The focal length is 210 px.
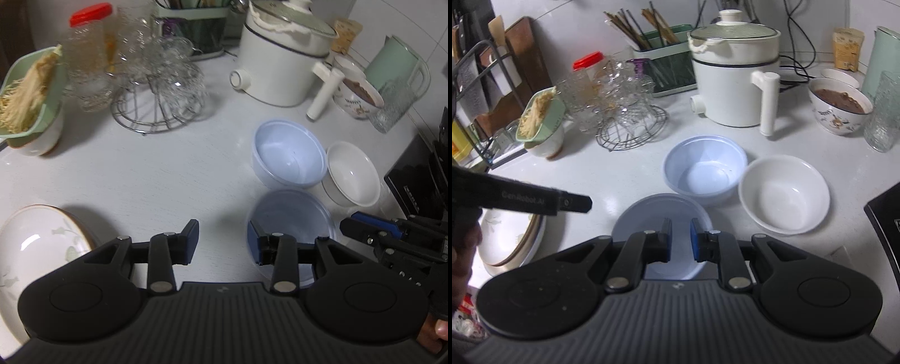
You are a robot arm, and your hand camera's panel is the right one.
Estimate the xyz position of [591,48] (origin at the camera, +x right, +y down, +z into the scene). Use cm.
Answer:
(-25.6, -36.2, 48.4)

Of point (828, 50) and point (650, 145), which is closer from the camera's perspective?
point (650, 145)

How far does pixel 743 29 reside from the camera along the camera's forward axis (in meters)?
0.27

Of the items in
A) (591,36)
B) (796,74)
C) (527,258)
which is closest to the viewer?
(527,258)

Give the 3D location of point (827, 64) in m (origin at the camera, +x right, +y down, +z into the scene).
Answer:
(0.577, -0.425, 0.571)

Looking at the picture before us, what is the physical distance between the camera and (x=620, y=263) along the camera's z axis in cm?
6.7

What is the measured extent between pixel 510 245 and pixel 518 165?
291 mm

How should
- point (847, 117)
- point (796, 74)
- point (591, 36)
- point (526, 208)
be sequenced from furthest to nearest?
point (796, 74) > point (591, 36) > point (847, 117) > point (526, 208)

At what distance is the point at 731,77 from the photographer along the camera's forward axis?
306mm

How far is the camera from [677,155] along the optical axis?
0.32m

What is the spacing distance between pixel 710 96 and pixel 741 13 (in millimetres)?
174

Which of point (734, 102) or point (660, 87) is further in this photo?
point (660, 87)

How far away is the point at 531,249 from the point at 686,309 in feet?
1.02

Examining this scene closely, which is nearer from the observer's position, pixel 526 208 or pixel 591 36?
pixel 526 208

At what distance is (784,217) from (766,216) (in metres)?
0.03

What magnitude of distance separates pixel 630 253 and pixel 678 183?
0.25 m

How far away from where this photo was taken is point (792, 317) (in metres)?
0.04

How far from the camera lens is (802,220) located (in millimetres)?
238

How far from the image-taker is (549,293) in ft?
0.14

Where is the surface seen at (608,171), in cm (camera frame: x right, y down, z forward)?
(-13.1, -0.3, 37.2)

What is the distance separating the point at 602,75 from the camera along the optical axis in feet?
1.31

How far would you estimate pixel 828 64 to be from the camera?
56.9 centimetres

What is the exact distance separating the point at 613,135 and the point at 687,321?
0.45 meters
